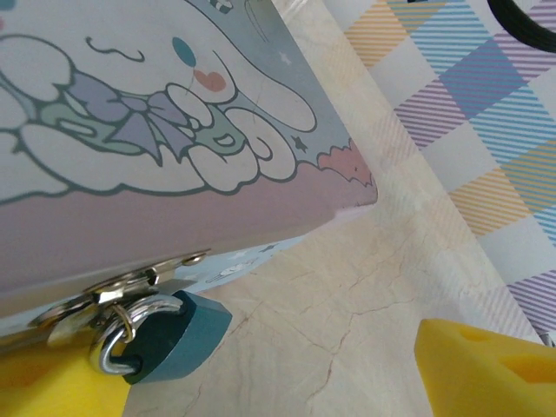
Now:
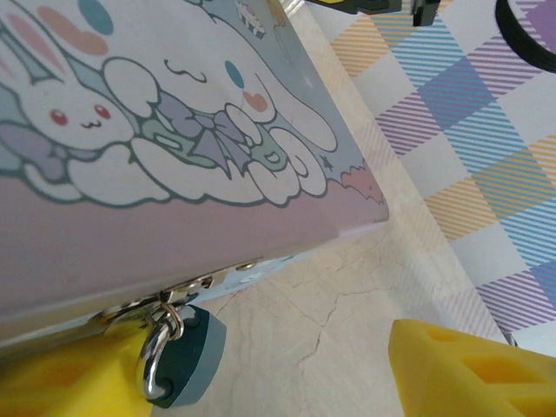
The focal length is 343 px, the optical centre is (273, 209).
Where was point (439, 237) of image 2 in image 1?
[465, 234]
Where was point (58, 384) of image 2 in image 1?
on the gripper
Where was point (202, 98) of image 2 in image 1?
moved
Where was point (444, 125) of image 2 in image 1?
[469, 113]
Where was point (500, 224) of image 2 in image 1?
[534, 218]
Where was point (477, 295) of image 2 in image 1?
[509, 294]
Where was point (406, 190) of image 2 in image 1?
[428, 186]
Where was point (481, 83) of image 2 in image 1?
[510, 66]
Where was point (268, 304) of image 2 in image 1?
[271, 336]
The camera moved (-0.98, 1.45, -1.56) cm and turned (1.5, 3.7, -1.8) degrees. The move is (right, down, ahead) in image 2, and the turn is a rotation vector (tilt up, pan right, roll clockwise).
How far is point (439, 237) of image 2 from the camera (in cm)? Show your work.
Match in image 1: (465, 234)
Lens distortion: small
With the camera's turn undone = (465, 234) rotated by (-1.5, -3.7, 1.8) degrees = (436, 248)
Disparity in y = 248 - 237 = 11 px
Pixels from centre = 248 - 209 = 39 px
Depth = (focal length * move down - pixels from centre * move ahead) / disparity = (343 * 1.45 - 39 * (-1.56)) / 11 = (497.35 - (-60.84)) / 11 = 558.19 / 11 = 50.7 cm
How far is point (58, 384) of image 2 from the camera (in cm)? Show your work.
Match in image 1: it moves with the camera, so can't triangulate
Depth: about 6.5 cm
